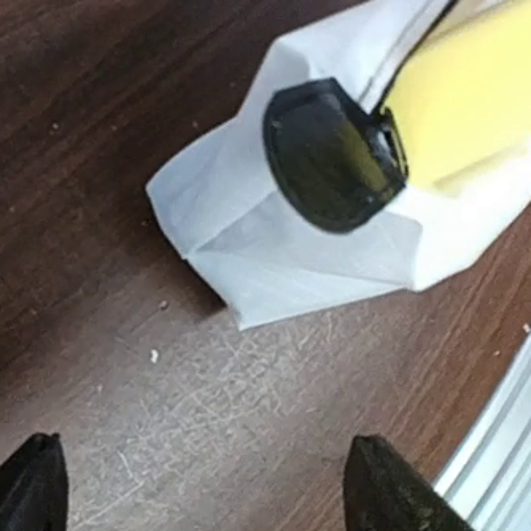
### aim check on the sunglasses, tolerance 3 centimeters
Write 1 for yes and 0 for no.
0

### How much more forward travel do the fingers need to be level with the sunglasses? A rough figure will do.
4 centimeters.

